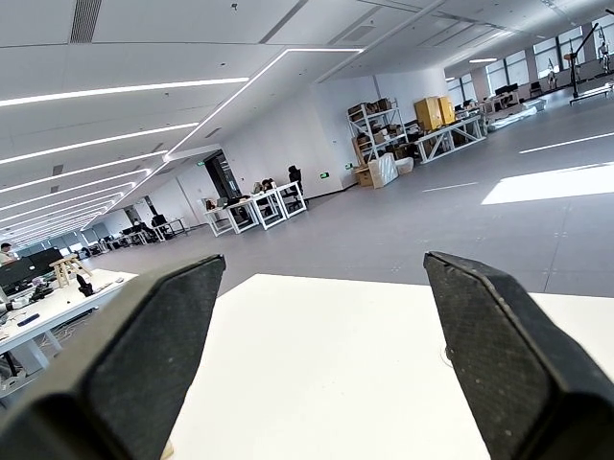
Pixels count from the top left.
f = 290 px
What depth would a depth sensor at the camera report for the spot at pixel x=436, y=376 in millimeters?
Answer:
~327 millimeters
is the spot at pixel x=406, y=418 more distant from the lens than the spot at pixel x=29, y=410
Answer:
yes
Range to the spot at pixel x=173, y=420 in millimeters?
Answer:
~68 millimeters
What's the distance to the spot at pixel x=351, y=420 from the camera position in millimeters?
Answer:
~317 millimeters
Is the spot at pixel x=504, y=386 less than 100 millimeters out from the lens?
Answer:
yes
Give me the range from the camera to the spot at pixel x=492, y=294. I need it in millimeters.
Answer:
~64 millimeters
